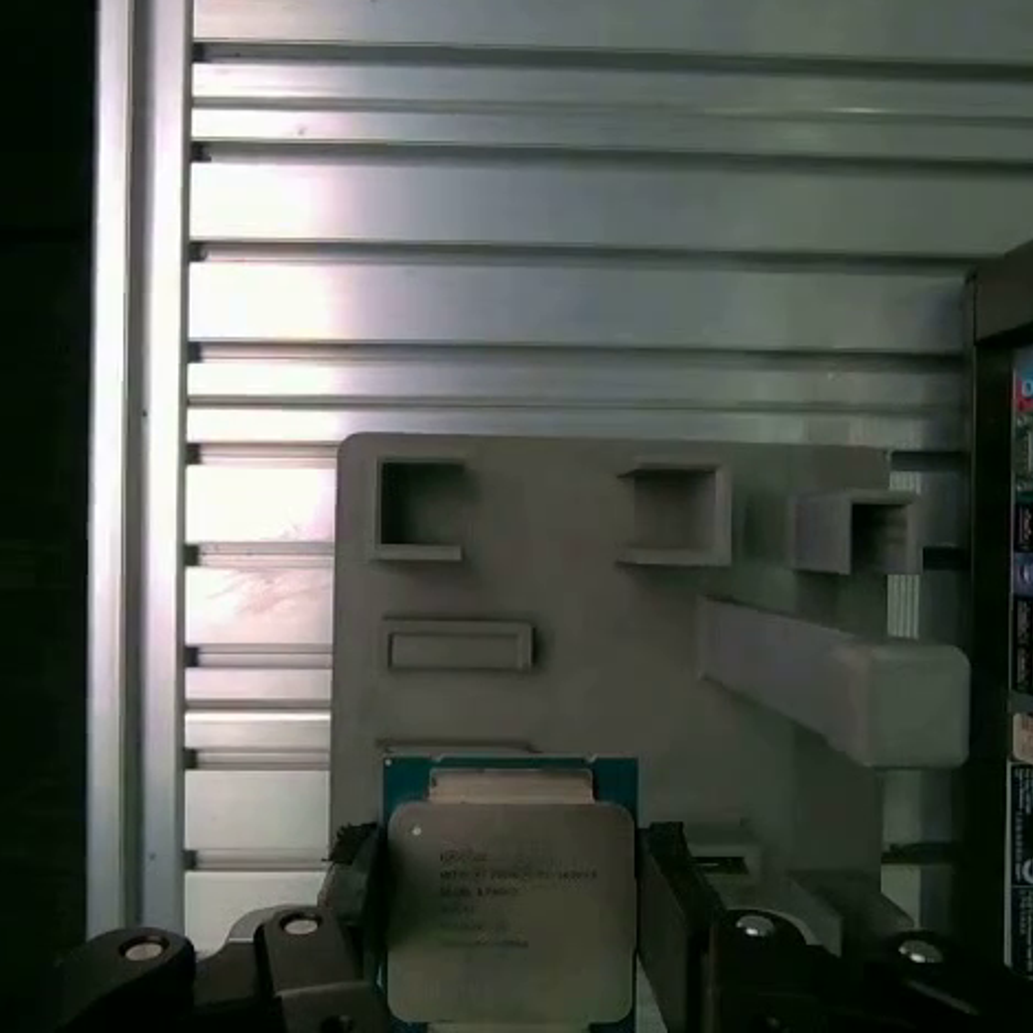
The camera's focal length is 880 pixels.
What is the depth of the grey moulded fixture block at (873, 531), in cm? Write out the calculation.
Physical size ≈ 4.6 cm
Edges: (791, 531), (921, 531)
Size in the image = 921 - 791 = 130 px
Distance from the camera = focal length * physical size / size in the image = 880 * 4.6 / 130 = 31.1 cm
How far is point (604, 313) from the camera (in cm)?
34.6
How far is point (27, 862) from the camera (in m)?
1.164
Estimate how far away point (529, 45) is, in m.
0.346
